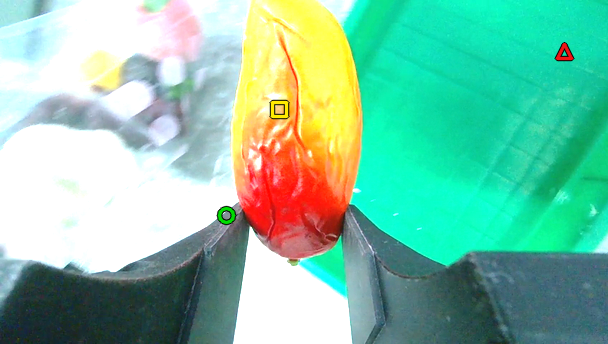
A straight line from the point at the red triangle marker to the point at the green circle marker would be 31.9 centimetres long.
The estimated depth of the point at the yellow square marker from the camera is 11.0 centimetres.
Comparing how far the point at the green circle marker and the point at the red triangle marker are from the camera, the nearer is the point at the green circle marker.
